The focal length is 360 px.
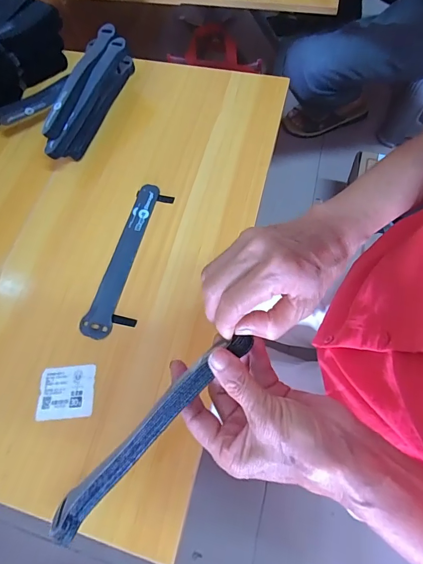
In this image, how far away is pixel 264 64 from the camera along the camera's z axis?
45.39 inches

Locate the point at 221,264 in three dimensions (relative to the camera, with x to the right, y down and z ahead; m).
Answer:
(0.008, -0.017, 0.256)

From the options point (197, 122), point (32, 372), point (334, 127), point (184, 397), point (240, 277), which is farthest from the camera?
point (334, 127)

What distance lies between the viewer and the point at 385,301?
35.5 centimetres

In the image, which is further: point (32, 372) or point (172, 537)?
point (32, 372)

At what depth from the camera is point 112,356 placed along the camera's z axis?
17.13 inches

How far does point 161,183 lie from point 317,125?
2.469 feet

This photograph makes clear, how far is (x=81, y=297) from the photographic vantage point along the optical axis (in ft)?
1.48

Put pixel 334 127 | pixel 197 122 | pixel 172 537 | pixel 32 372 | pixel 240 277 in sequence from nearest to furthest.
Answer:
pixel 240 277 → pixel 172 537 → pixel 32 372 → pixel 197 122 → pixel 334 127

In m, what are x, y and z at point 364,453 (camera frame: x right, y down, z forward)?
(0.095, 0.099, 0.247)

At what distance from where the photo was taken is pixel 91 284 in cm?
45.5

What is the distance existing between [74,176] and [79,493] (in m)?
0.37

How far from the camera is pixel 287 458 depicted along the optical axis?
24.9 centimetres

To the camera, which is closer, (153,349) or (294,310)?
(294,310)

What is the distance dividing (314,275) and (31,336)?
0.34 meters

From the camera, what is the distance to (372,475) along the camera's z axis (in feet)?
0.80

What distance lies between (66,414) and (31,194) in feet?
0.94

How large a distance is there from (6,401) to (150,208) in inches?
10.18

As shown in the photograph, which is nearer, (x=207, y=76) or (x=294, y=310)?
(x=294, y=310)

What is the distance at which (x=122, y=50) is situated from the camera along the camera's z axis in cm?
46.6

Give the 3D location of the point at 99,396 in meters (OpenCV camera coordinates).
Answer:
(-0.115, 0.109, 0.426)

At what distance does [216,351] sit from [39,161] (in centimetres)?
42.6

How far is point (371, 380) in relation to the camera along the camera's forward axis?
15.02 inches
